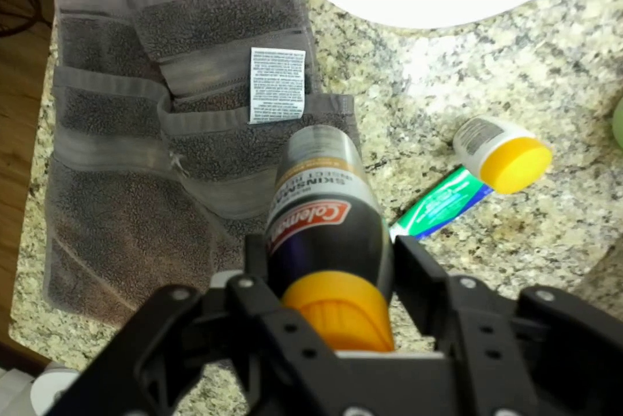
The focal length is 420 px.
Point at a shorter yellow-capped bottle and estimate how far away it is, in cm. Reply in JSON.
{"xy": [505, 156], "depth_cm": 26.4}
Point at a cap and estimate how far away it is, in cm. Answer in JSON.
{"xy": [336, 299], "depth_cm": 12.1}
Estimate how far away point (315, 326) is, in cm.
11.4
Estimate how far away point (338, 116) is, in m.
0.37
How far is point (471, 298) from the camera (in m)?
0.12
